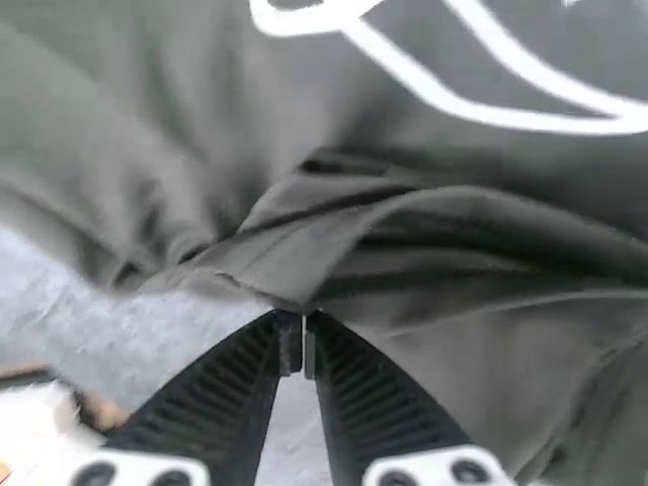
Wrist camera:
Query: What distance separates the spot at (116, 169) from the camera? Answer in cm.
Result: Around 14.0 cm.
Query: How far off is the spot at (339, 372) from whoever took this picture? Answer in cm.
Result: Around 10.6 cm.
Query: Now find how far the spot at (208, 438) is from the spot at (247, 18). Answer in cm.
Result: Around 9.6 cm.
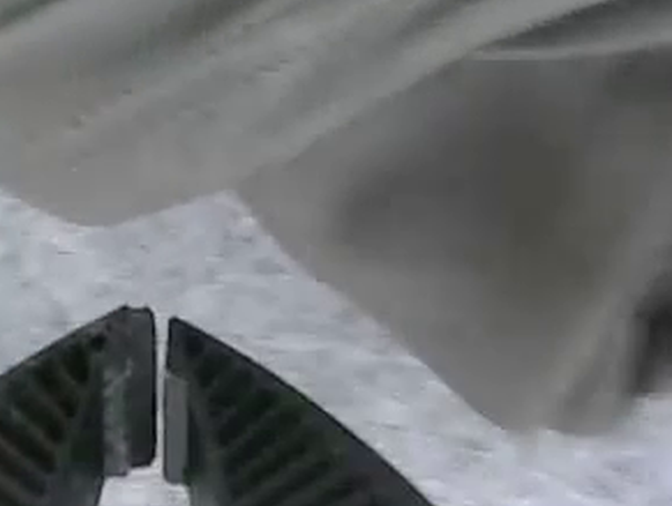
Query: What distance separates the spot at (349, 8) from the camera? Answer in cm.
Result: Around 13.5 cm.
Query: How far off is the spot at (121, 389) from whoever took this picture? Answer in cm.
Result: Around 12.2 cm.
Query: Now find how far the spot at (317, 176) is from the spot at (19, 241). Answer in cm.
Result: Around 6.1 cm.
